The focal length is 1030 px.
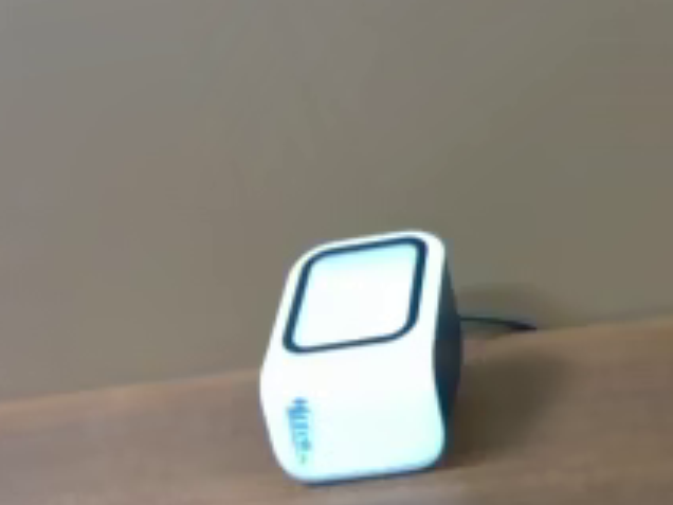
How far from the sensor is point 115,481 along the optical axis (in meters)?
0.597

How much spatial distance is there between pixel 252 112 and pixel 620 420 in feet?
0.933

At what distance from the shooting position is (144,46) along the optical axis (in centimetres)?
64.3

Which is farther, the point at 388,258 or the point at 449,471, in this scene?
the point at 388,258

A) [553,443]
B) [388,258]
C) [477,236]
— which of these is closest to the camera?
[553,443]

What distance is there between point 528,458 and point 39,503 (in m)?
0.273

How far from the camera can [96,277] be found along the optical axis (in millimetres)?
713

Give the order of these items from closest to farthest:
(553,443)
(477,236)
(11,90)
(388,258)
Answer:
(553,443) → (388,258) → (477,236) → (11,90)

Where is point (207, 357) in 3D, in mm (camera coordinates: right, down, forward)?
(-80, 70, 712)

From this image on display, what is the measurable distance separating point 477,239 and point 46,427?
0.983ft

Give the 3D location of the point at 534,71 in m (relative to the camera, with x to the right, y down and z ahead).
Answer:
(0.111, -0.101, 0.577)

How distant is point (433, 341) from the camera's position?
50.5 centimetres

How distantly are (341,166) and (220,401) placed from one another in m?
0.163

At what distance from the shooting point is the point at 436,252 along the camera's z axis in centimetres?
55.8

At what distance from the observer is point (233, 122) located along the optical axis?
2.113 feet

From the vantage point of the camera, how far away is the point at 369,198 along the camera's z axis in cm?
63.6

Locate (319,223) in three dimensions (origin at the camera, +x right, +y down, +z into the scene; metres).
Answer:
(-0.007, -0.017, 0.652)

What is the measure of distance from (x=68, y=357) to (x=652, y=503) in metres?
0.445

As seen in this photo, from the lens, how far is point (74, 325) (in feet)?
2.402

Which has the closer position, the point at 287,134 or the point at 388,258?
the point at 388,258

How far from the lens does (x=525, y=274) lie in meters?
0.623

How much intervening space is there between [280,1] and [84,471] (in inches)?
11.29

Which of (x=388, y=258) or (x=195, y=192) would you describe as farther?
(x=195, y=192)
